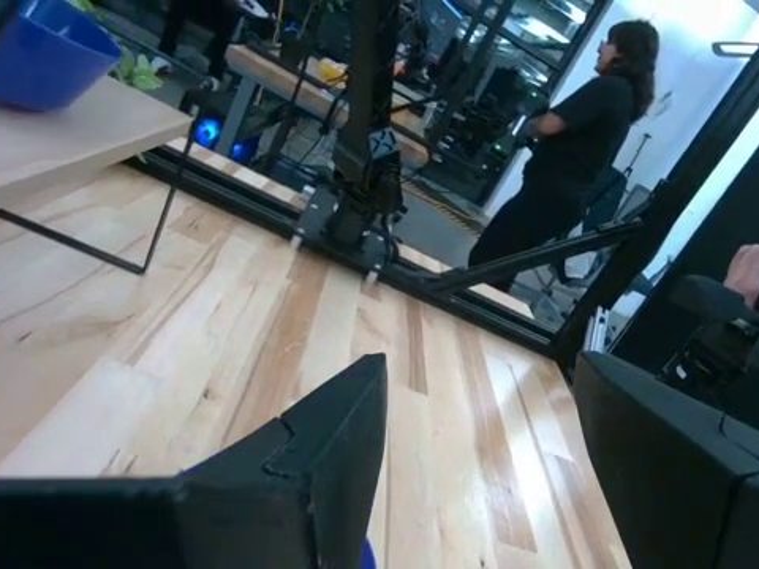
Question: How far forward, along the gripper's axis, is the blue bowl @ (x=51, y=54) from the tips of the jaws?
A: 181 millimetres B: 126 millimetres C: 259 millimetres D: 370 millimetres
Answer: A

Question: pointing at the blue bowl @ (x=51, y=54): required horizontal and vertical move
A: right 205 millimetres, up 80 millimetres B: left 205 millimetres, up 80 millimetres C: left 205 millimetres, down 80 millimetres D: right 205 millimetres, down 80 millimetres
Answer: B

